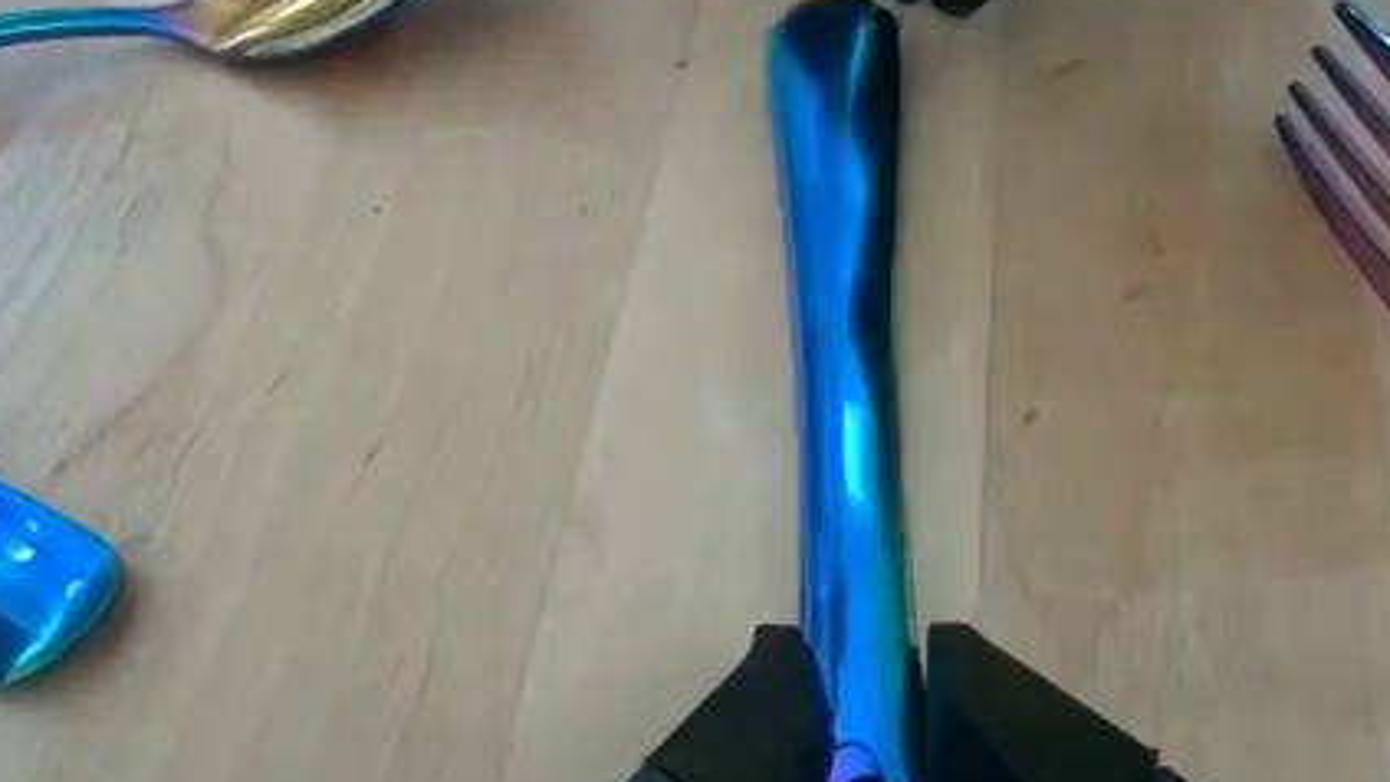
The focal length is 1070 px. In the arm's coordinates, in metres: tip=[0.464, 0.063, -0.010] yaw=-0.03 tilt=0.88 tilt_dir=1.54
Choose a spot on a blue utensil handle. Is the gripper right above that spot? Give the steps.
Blue utensil handle: pixel (839, 395)
Going straight down, the gripper lands at: (879, 688)
Offset right in the image ≈ -0.004 m
Offset up in the image ≈ 0.034 m
Image right, in the arm's axes = (cos(yaw), sin(yaw)) = (cos(-0.03), sin(-0.03)) = (1.000, -0.030)
Image up, in the arm's axes = (-sin(yaw), cos(yaw)) = (0.030, 1.000)
Move = offset right × image right + offset up × image up = -0.004 × (1.000, -0.030) + 0.034 × (0.030, 1.000) = (-0.003, 0.034) m
Target = tip + move = (0.464, 0.063) + (-0.003, 0.034) = (0.461, 0.097) m
Distance to move = √((-0.003)² + 0.034²) = 0.034 m
Lined up (within 0.02 m)? 0.034 ≥ 0.02, so no
